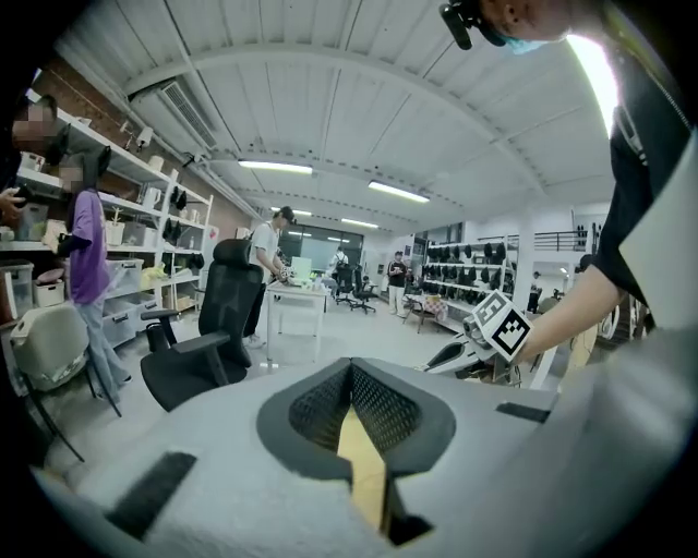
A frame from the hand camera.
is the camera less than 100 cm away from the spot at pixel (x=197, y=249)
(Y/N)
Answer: N
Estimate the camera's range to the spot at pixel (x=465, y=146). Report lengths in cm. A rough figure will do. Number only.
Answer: 166
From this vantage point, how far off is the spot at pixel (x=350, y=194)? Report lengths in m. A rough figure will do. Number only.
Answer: 4.10
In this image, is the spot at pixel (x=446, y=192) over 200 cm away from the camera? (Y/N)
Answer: Y
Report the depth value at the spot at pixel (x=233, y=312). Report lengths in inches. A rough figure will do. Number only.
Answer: 31
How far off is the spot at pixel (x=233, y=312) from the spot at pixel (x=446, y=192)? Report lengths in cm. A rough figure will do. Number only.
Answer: 415
